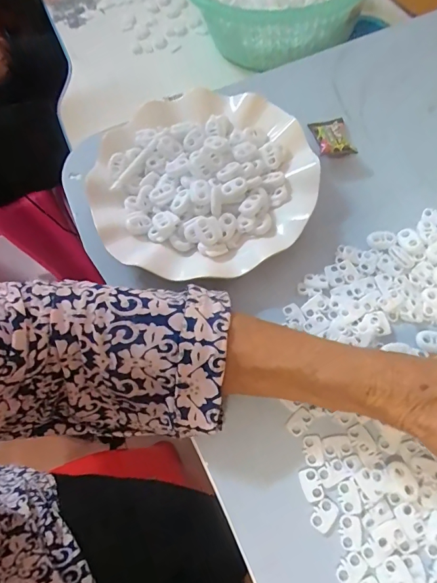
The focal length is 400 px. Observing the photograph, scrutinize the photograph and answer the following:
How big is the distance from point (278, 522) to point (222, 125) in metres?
0.310

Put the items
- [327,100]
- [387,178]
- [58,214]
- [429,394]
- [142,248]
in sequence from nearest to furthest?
1. [429,394]
2. [142,248]
3. [387,178]
4. [327,100]
5. [58,214]

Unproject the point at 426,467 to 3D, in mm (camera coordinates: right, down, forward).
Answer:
(128, 108, 244)

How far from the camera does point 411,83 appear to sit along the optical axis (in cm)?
38.7

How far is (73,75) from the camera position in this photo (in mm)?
540

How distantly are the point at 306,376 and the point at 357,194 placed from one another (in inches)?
7.33

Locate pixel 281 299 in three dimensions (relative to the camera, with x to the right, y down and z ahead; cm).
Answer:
(4.8, 0.6, 30.1)

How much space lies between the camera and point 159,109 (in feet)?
1.175

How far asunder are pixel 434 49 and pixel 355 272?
0.909 ft

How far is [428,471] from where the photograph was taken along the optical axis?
0.798 feet

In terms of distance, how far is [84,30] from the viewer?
62.9 cm

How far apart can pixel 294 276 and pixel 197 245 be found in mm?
78

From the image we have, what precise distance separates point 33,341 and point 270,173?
0.722ft

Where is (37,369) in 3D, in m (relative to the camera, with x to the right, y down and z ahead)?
(-0.105, 0.045, 0.230)

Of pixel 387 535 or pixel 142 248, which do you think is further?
pixel 142 248

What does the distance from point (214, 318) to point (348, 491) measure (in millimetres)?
134

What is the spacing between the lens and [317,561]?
230 millimetres

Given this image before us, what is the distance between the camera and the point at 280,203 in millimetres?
320

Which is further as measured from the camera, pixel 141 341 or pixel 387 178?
pixel 387 178

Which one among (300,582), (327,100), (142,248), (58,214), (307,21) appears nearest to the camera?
(300,582)

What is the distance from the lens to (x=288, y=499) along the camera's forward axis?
24.4 cm

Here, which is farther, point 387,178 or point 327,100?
point 327,100

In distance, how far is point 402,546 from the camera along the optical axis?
0.747ft
